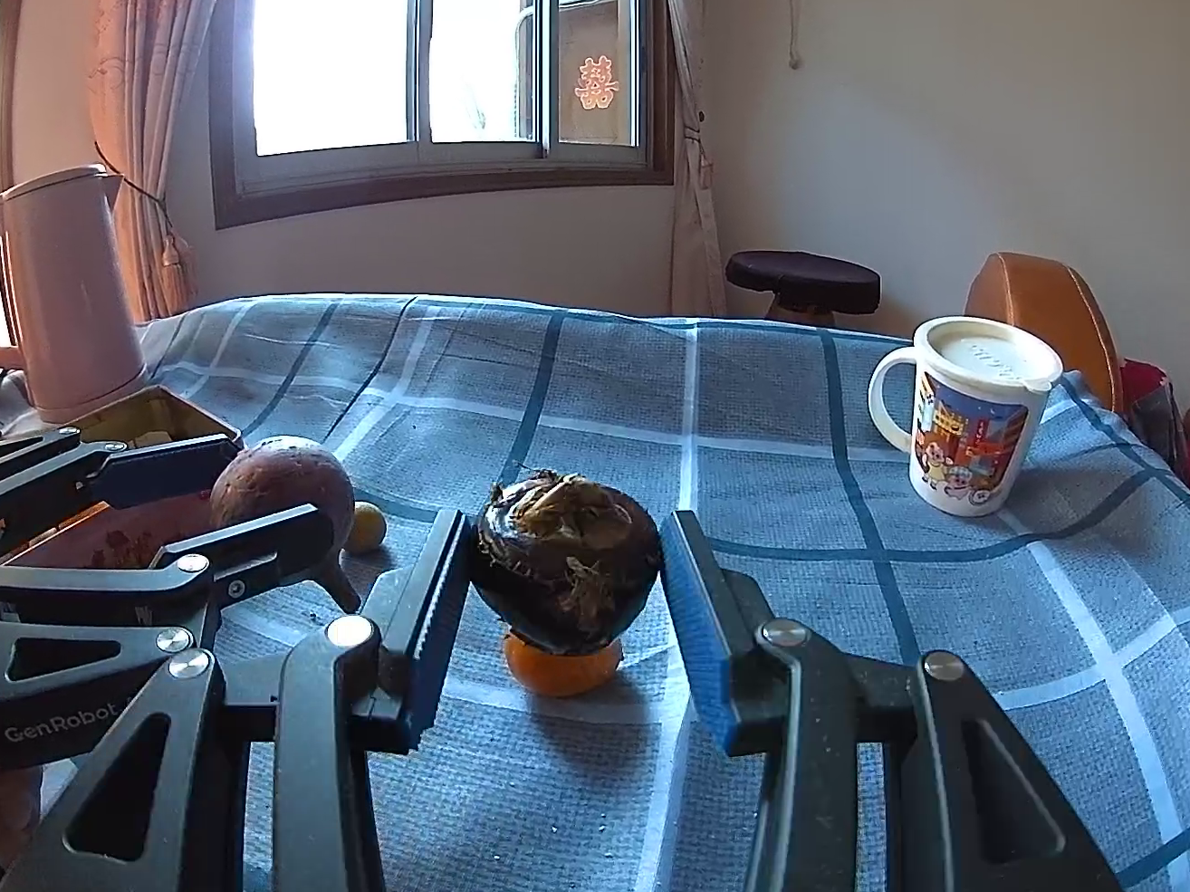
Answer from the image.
If a sheet slid horizontally across the camera's lens and covered the dark brown fruit at 567,572 before the white cartoon mug, which side did it come in from, right or left?
left
After releasing the white cartoon mug, which way in the camera image should the wrist move to get to the dark brown fruit at 567,572, left or right?
left
Is it false that the dark brown fruit at 567,572 is closer to the camera than the white cartoon mug?
no
